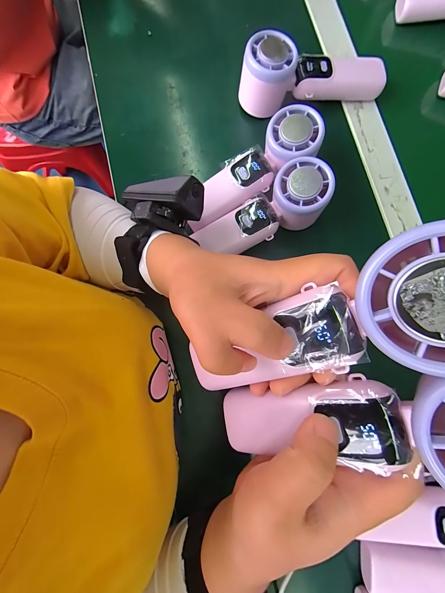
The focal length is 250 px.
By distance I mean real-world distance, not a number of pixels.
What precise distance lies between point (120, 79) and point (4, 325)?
35.2 cm

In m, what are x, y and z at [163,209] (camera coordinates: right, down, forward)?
(-0.045, -0.067, 0.191)

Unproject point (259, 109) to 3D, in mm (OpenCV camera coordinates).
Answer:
(43, -220, 292)

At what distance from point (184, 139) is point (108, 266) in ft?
0.63

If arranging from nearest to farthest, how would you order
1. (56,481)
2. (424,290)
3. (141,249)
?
(424,290) < (56,481) < (141,249)

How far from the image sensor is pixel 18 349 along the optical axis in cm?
13.9

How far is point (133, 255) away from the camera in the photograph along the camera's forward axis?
0.19 meters

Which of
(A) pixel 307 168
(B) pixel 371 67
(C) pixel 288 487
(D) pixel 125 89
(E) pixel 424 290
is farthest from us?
(D) pixel 125 89

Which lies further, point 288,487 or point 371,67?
point 371,67

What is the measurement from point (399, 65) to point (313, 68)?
20.7 centimetres

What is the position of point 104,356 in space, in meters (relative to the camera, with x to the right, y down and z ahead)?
(-0.080, 0.041, 0.168)

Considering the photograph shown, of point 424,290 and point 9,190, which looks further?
point 9,190

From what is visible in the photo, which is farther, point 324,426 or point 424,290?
point 324,426

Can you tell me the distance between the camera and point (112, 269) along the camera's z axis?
23.1 cm

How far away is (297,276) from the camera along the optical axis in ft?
0.44

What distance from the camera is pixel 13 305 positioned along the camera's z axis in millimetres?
142

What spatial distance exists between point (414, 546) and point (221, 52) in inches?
32.40

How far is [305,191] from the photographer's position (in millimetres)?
234

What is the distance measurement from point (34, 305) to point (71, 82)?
0.62 meters

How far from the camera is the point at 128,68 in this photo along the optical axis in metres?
0.32

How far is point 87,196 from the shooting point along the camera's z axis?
0.24 metres

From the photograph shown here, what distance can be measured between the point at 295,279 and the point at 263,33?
0.29 metres

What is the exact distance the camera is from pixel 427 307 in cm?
8.7
